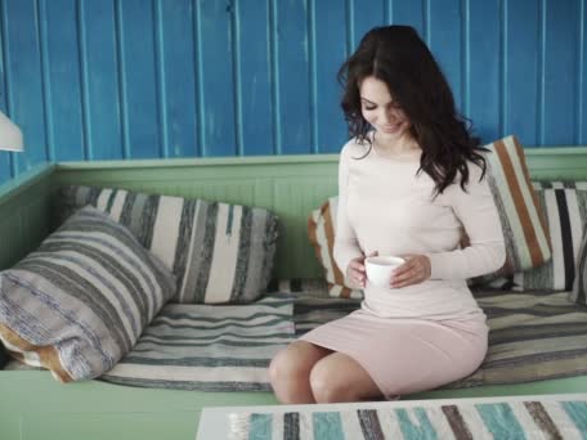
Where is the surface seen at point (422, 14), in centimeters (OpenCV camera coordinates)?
(40, -63, 299)

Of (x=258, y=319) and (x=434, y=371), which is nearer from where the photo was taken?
(x=434, y=371)

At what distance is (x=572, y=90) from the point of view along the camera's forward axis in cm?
306

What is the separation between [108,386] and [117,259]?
1.29 feet

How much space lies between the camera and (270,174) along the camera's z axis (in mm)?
3044

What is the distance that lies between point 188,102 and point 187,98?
0.01m

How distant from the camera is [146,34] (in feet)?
9.80

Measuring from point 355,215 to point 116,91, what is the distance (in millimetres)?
1059

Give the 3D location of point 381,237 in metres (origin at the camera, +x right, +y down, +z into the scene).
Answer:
(0.20, 0.04, 2.26)

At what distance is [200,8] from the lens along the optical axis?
298 cm

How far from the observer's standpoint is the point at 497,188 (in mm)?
2847

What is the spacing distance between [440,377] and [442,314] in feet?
0.49

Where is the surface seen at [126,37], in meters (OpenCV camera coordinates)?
(-0.51, -0.56, 2.99)

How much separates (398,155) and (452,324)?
1.36ft

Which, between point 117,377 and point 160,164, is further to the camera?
point 160,164

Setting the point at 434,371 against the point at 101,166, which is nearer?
the point at 434,371

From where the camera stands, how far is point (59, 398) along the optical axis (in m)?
2.36

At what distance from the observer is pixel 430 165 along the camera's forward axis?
2185 mm

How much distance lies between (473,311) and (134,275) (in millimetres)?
903

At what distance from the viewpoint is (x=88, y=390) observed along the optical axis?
7.70 ft

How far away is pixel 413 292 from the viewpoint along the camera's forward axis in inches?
88.2
